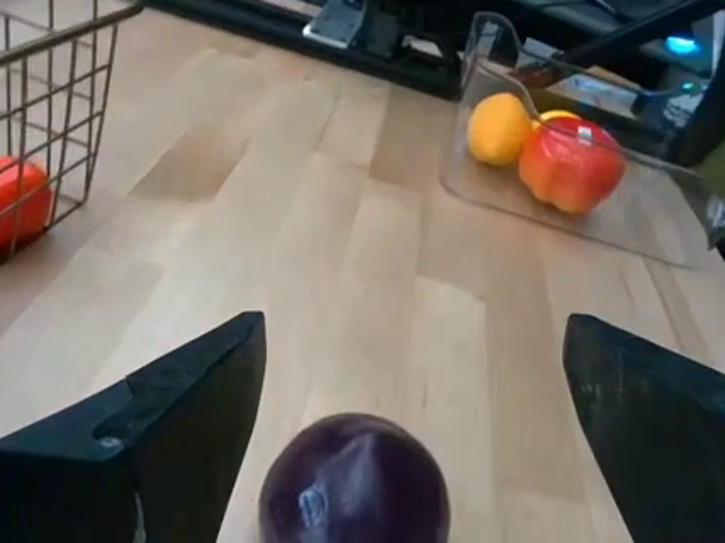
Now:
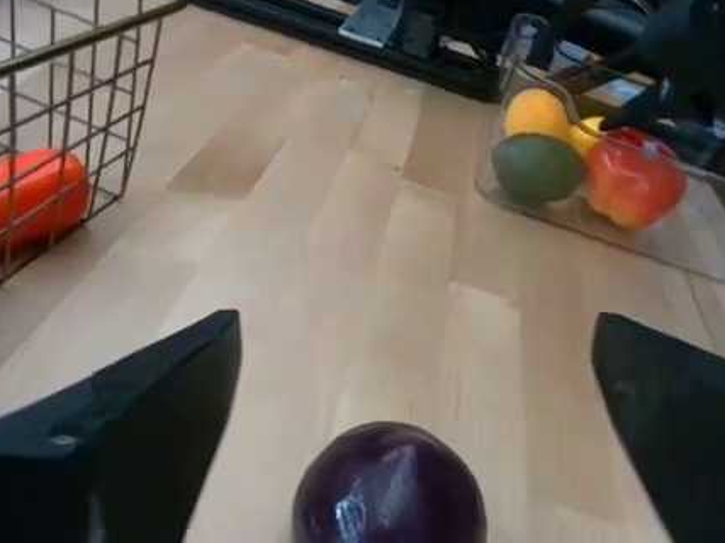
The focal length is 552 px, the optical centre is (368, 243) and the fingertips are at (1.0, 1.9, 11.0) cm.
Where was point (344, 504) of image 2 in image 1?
[307, 494]
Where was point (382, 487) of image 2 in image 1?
[343, 477]
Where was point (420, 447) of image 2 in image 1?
[380, 437]
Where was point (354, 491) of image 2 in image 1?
[316, 481]
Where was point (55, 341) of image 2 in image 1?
[20, 350]
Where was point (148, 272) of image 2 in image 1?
[114, 277]
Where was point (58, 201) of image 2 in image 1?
[17, 208]
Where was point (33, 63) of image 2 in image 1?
out of view
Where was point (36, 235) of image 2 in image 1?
out of view
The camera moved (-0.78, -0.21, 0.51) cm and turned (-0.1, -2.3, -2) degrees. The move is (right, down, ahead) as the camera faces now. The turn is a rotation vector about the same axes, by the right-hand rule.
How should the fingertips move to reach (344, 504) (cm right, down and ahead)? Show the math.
Same point in image 1: (307, 494)
Lens distortion: small
Without the rotation = (307, 494) rotated by (0.1, 2.3, 2) degrees = (321, 490)
Disparity in x = 321 − 344 = -23 px
Pixels from centre = 321 − 368 = -47 px
Depth = (focal length × move right − pixels from centre × move ahead) ÷ disparity = (552 × (-0.78) − (-47) × 0.51) ÷ (-23) = (-430.56 − (-23.97)) ÷ (-23) = -406.59 ÷ (-23) = 17.7 cm
Right of the camera = (x − centre x) × depth ÷ focal length = (344 − 368) × 17.7 ÷ 552 = -0.8 cm
Down from the camera = (y − centre y) × depth ÷ focal length = (504 − 243) × 17.7 ÷ 552 = 8.4 cm
From the fingertips = (right, down, depth) − fingertips = (-0.8, 8.4, 17.7) − (1.0, 1.9, 11.0) = (-1.8, 6.5, 6.7) cm
Between the fingers? no
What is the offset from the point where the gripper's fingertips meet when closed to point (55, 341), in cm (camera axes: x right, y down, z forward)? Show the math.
Same point in image 1: (20, 350)
Lens distortion: small
Without the rotation = (20, 350) rotated by (0.1, 2.3, 2) degrees = (47, 335)
Disparity in x = 47 − 55 = -8 px, too small to triangulate
Estimated depth ≈ 25.2 cm
Right of the camera ≈ -14.5 cm
Down from the camera ≈ 4.5 cm
From the fingertips = (right, down, depth) − fingertips = (-14.5, 4.5, 25.2) − (1.0, 1.9, 11.0) = (-15.5, 2.6, 14.2) cm
Between the fingers? no
